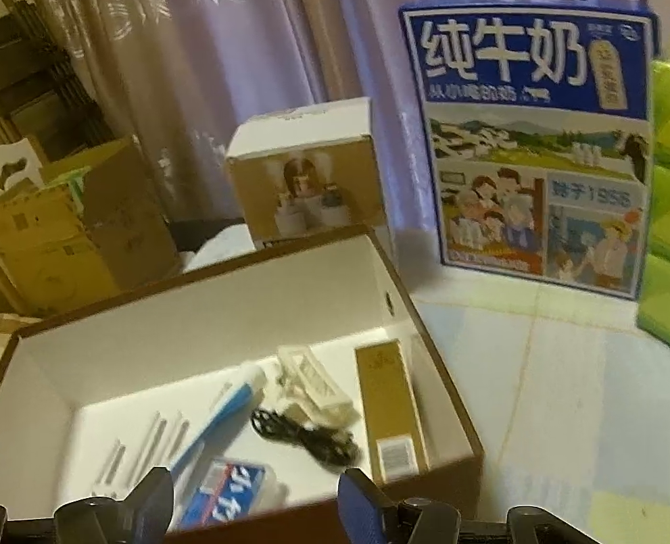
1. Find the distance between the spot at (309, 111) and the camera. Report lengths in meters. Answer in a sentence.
The range from the camera to the spot at (309, 111) is 0.491 m.
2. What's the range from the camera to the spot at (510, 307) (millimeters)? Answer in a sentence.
The spot at (510, 307) has a depth from the camera of 481 mm.
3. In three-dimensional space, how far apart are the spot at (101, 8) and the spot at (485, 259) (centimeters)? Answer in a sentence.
The direct distance between the spot at (101, 8) and the spot at (485, 259) works out to 161.0 cm.
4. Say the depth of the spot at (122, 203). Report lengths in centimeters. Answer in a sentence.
From where the picture was taken, the spot at (122, 203) is about 114.5 cm away.
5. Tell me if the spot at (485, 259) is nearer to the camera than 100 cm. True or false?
true
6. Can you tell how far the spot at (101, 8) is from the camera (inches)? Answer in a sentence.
Relative to the camera, the spot at (101, 8) sits at a depth of 57.4 in.
